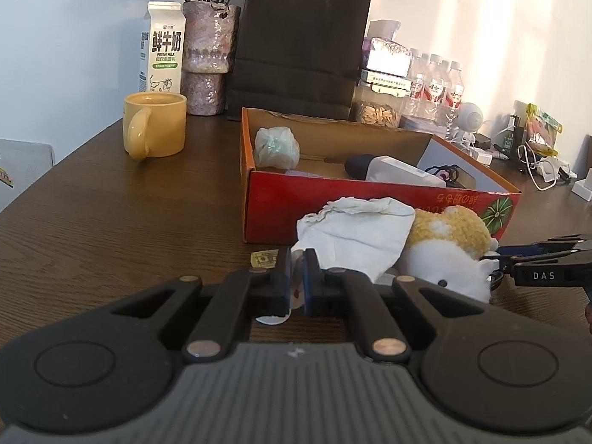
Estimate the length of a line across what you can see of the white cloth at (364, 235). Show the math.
Physical size ≈ 8.0 cm
Endpoints: (301, 219), (404, 245)
Size in the image = √((404 - 301)² + (245 - 219)²) = 106 px
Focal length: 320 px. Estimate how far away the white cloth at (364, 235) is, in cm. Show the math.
Distance = focal length · physical size / size in the image = 320 · 8.0 / 106 = 24.2 cm
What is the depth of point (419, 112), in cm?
73.4
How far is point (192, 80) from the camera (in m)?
0.617
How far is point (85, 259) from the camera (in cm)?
21.5
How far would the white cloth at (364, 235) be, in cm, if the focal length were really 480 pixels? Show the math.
Distance = focal length · physical size / size in the image = 480 · 8.0 / 106 = 36.2 cm
